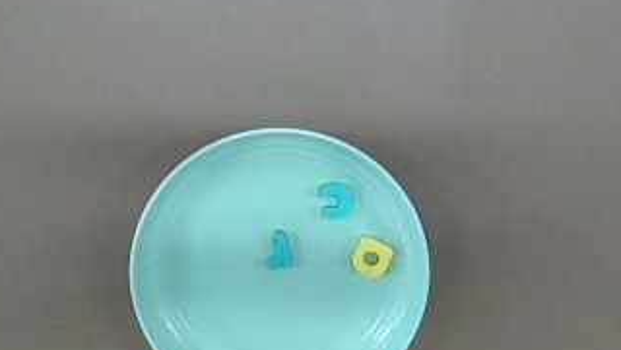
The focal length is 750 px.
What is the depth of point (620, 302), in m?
0.524
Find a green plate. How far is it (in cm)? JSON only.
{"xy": [294, 339], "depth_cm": 52.0}
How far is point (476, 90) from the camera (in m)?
0.502
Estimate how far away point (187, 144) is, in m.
0.507
